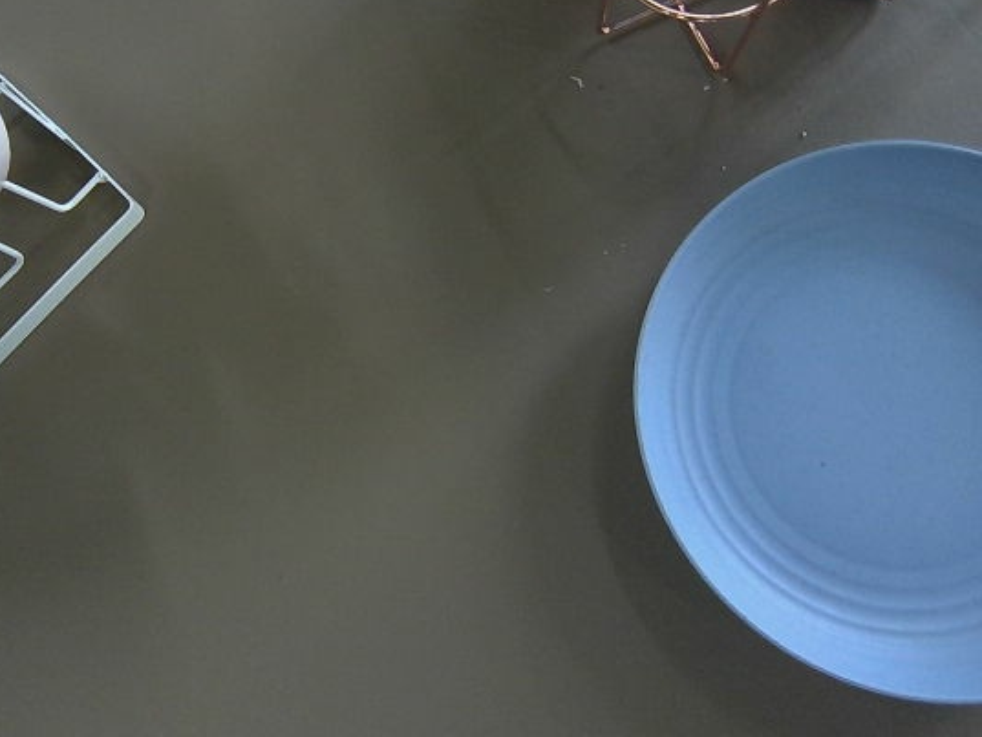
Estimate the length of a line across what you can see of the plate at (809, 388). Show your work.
True size ~ 20.8 cm
Edge pixels: (808, 156), (808, 662)
Size in pixels = 662 - 156 = 506 px
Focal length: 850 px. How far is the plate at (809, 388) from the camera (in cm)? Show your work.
Distance from the camera = focal length * true size / size in pixels = 850 * 20.8 / 506 = 34.9 cm
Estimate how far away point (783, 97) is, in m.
0.405
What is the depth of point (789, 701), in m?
0.351
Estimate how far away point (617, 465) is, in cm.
37.8
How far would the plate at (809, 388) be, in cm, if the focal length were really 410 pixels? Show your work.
Distance from the camera = focal length * true size / size in pixels = 410 * 20.8 / 506 = 16.9 cm
